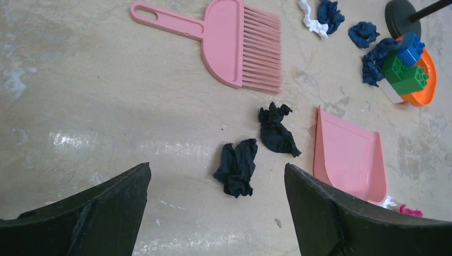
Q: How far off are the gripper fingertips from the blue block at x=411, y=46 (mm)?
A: 434 mm
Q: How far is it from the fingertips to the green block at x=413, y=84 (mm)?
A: 413 mm
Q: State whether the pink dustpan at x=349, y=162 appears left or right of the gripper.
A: Right
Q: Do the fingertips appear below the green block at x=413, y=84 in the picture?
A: Yes
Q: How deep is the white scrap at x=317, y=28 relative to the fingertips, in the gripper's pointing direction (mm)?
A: 277 mm
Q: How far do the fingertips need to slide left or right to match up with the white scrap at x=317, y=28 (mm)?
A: Right: 148 mm
